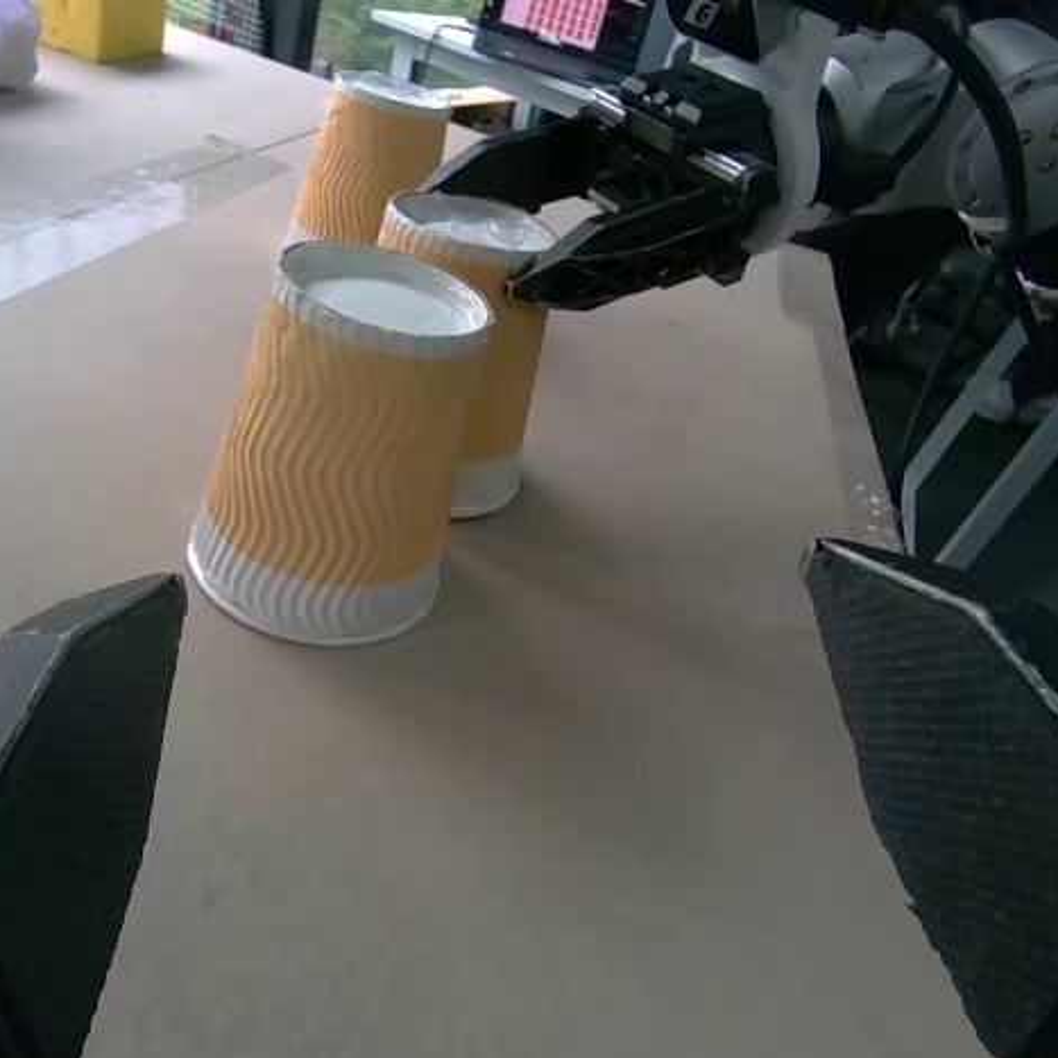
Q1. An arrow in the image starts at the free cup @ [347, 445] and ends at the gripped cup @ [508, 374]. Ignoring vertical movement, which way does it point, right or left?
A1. right

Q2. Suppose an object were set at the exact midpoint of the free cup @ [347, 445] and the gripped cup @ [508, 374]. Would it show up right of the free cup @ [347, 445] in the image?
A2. yes

